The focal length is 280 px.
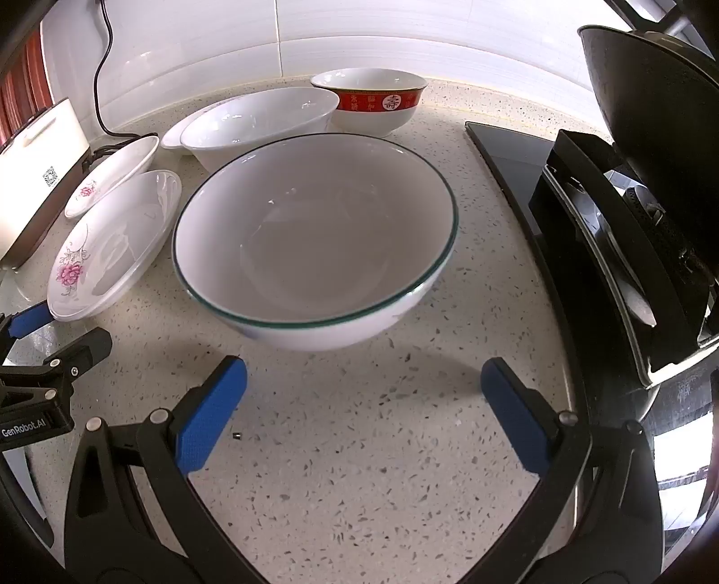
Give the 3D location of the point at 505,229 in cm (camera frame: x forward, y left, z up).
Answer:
(17.4, -9.7, 4.0)

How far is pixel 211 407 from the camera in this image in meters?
0.08

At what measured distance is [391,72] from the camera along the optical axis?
220mm

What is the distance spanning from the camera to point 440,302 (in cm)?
14.0

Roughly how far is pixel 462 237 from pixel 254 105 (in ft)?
0.59

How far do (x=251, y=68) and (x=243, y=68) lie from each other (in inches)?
0.45

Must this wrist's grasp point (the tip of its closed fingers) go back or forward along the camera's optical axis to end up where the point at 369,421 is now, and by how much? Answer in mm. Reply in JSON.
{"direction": "back", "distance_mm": 23}

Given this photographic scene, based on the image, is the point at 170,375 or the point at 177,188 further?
the point at 177,188

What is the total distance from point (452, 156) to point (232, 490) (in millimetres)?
285

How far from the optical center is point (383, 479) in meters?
0.09

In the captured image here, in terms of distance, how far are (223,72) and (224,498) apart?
0.43 meters

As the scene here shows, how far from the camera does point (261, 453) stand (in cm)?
9.5

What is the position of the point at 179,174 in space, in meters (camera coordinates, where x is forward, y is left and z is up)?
(0.208, 0.181, 0.108)

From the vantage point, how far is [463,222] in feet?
0.57

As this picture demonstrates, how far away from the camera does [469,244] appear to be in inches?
6.45

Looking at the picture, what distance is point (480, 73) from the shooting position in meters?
0.26

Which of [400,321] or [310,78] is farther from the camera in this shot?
[310,78]

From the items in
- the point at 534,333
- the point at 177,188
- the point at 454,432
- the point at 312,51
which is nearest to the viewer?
the point at 454,432

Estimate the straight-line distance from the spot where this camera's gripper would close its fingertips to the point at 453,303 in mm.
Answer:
53

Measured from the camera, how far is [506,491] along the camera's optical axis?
85 mm

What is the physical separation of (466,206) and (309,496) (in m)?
0.20

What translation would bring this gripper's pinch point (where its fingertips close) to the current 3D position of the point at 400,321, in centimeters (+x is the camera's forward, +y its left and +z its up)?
(0.3, -1.5, 2.0)

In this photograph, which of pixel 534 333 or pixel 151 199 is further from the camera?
pixel 151 199

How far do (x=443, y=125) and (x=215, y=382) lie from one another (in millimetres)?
319

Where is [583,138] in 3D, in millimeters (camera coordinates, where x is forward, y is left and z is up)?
(173, -206, 141)

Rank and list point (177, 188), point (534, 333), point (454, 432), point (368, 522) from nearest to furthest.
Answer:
point (368, 522)
point (454, 432)
point (534, 333)
point (177, 188)

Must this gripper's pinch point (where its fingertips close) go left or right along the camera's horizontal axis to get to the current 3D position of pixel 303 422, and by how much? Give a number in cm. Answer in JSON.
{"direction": "left", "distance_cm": 2.7}
